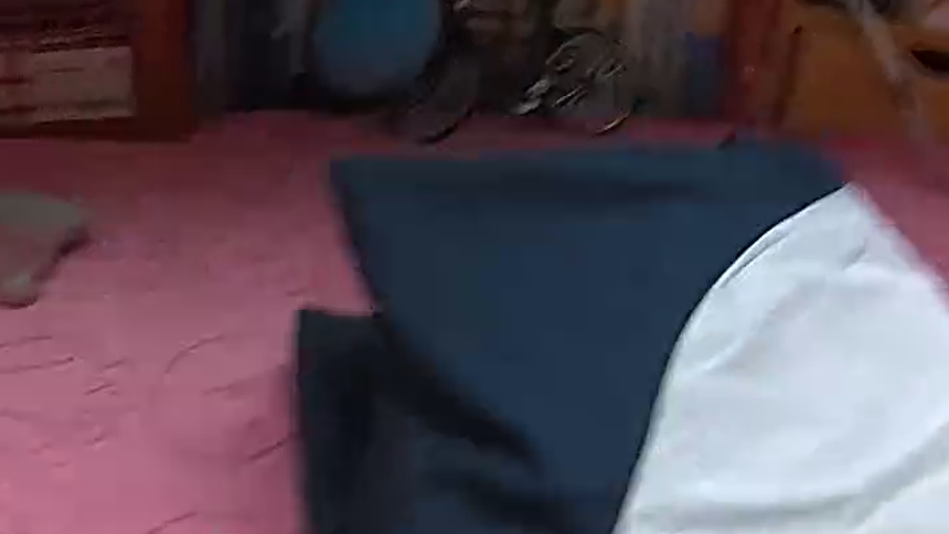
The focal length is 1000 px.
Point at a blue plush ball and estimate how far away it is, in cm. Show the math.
Pixel: (379, 31)
Endpoints: (314, 31), (441, 31)
Size in pixels = 441 - 314 = 127 px
Physical size ~ 7.1 cm
Distance = focal length * physical size / size in pixels = 1000 * 7.1 / 127 = 55.9 cm
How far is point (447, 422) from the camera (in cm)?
26.7
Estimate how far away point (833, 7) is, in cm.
59.9
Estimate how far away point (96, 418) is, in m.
0.336
